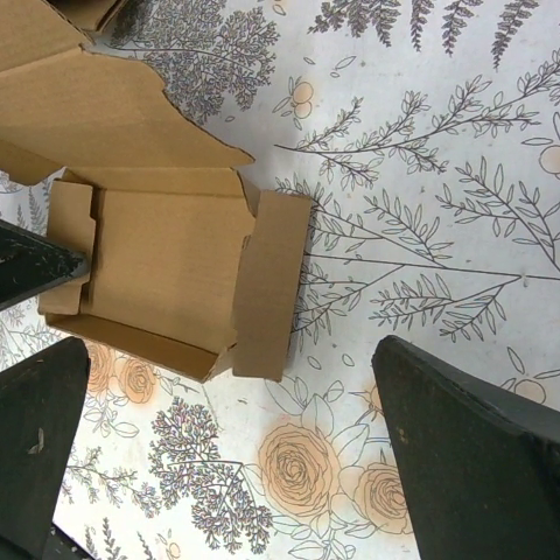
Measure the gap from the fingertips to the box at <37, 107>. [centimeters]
13.1

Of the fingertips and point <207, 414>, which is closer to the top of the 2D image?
the fingertips

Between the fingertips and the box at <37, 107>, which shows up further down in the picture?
the fingertips

